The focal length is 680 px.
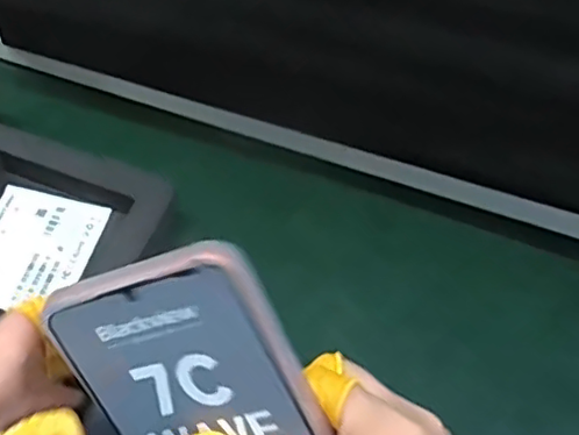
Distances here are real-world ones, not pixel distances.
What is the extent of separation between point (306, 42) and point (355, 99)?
4.8 cm

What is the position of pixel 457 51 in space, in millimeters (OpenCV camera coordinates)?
(77, -79, 344)

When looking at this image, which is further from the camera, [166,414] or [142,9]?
[142,9]

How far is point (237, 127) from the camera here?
0.462 metres

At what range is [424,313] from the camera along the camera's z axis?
0.400 metres

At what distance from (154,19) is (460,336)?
24.7 centimetres

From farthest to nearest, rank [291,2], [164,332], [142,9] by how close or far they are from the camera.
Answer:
[142,9], [291,2], [164,332]

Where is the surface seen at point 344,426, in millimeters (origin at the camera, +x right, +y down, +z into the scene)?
(18, 73, 244)

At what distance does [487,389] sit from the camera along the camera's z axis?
14.78 inches

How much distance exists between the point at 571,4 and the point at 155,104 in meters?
0.269

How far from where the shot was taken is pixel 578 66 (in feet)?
1.077

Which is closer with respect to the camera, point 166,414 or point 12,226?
point 166,414

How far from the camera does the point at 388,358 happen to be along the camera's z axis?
1.286 ft

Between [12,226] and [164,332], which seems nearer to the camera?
[164,332]

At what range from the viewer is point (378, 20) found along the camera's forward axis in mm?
345

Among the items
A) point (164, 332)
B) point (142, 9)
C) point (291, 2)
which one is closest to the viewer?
point (164, 332)

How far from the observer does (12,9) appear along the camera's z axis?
419mm

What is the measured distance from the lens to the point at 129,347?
234 mm

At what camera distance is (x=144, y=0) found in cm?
38.1

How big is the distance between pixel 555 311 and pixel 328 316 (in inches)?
4.73

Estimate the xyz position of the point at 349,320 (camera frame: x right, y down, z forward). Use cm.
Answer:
(3.2, 5.9, 40.4)

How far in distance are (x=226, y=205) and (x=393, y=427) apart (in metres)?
0.215

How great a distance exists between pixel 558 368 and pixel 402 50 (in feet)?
0.592
